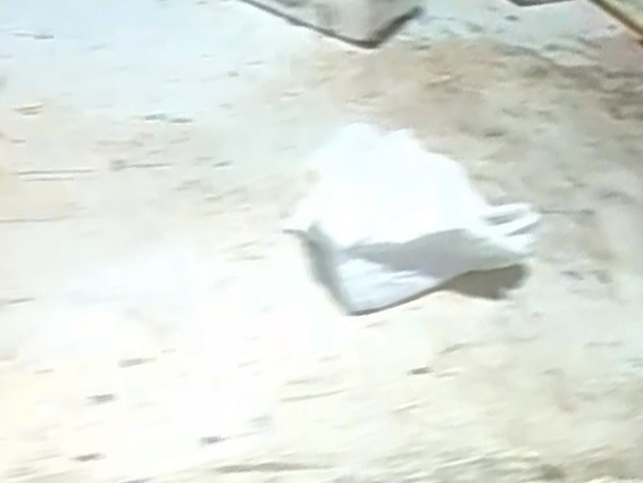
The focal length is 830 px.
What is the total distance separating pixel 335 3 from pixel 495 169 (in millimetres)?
241

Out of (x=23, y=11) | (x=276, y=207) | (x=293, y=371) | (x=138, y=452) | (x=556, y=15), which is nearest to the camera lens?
(x=138, y=452)

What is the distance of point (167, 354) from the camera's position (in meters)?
0.511

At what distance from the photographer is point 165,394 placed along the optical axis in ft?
1.602

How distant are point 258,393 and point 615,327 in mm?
254

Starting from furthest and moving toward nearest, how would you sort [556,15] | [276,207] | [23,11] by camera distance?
[556,15], [23,11], [276,207]

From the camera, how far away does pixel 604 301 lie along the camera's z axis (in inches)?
23.74

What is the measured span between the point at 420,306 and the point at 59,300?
0.241 m

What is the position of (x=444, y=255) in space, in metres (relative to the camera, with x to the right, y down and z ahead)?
(0.082, 0.009, 0.561)

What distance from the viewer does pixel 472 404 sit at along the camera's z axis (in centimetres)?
51.3

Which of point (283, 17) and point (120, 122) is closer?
point (120, 122)

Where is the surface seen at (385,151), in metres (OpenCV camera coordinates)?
(0.051, -0.072, 0.668)

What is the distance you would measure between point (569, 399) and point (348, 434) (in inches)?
5.75

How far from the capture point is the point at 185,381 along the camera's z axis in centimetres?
49.9

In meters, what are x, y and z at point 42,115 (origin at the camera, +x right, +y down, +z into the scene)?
(-0.237, -0.107, 0.687)

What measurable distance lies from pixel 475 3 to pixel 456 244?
51.8cm

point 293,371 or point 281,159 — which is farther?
point 281,159

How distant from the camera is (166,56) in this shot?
2.560 feet

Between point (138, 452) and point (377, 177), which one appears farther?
point (377, 177)

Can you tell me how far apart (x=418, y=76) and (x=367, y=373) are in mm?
385

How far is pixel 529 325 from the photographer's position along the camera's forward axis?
0.573 m

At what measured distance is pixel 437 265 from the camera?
1.851 feet

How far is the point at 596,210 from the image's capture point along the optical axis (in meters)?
0.687
